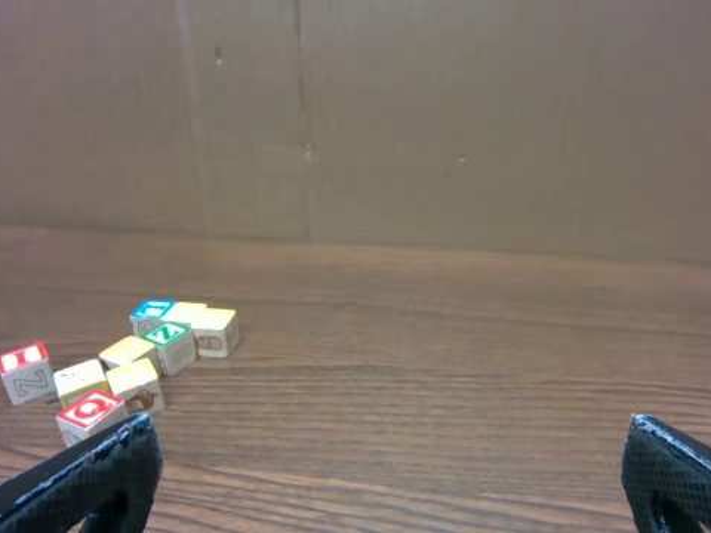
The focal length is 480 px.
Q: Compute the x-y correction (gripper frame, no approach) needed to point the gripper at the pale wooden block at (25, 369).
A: Left: 27.3 centimetres, then down: 14.9 centimetres.
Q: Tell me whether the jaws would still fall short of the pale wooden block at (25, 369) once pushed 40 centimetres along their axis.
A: No.
